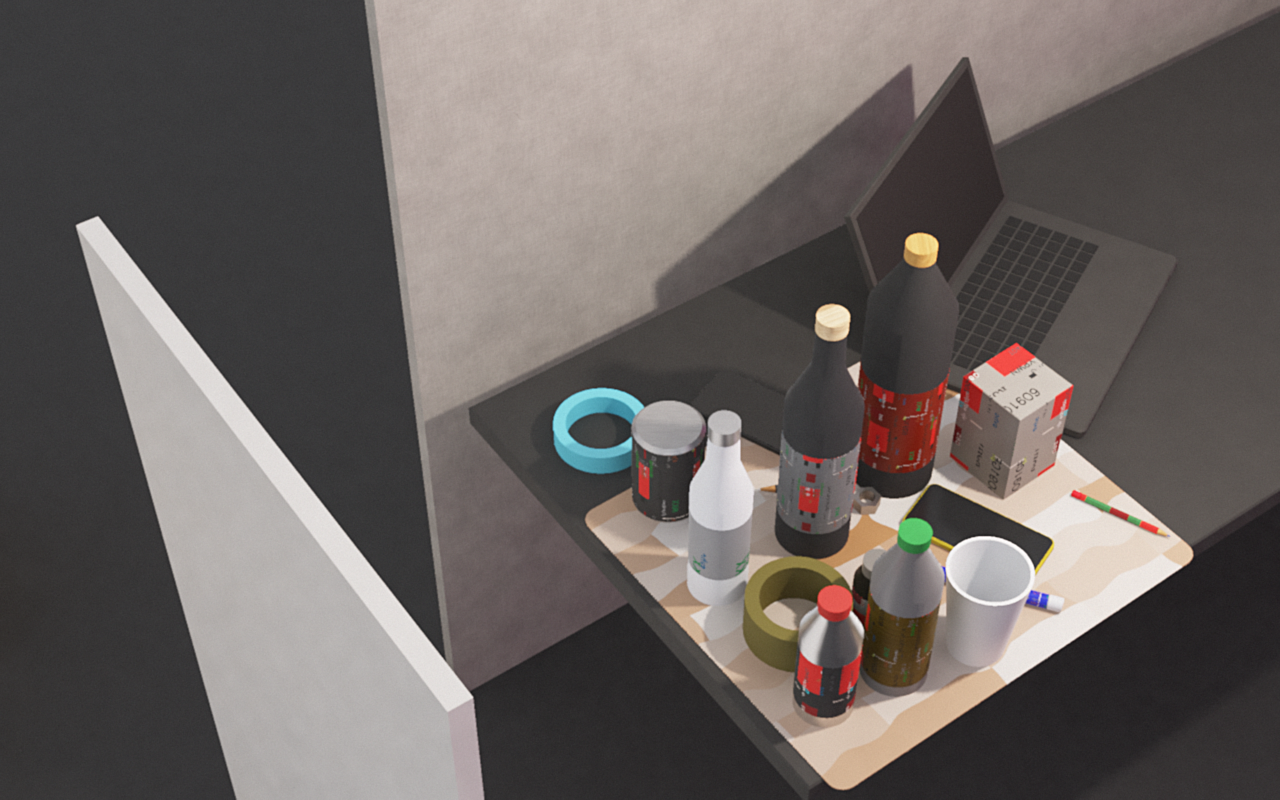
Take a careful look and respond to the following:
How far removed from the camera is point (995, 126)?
251.4 cm

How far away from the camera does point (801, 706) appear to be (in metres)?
1.772

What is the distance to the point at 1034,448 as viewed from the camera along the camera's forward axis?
1.946 meters

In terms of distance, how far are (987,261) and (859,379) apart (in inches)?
15.01

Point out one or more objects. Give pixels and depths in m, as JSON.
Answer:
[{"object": "pencil", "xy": [1118, 513], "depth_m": 1.952}]

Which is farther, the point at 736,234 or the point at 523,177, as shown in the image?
the point at 736,234

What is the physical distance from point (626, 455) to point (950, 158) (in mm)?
521

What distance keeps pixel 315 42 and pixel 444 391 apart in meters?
1.639

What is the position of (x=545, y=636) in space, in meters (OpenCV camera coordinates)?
(-0.129, 0.324, 2.615)

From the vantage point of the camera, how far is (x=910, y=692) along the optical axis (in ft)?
5.911

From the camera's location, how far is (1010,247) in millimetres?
2226

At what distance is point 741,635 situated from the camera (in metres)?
1.852

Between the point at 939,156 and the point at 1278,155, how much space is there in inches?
20.08

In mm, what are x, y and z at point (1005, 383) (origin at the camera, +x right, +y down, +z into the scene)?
(367, -17, 1920)

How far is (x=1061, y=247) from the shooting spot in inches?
87.69

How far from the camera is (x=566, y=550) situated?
2.518 metres

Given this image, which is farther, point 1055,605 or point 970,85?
point 970,85

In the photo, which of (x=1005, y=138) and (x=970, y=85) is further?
(x=1005, y=138)
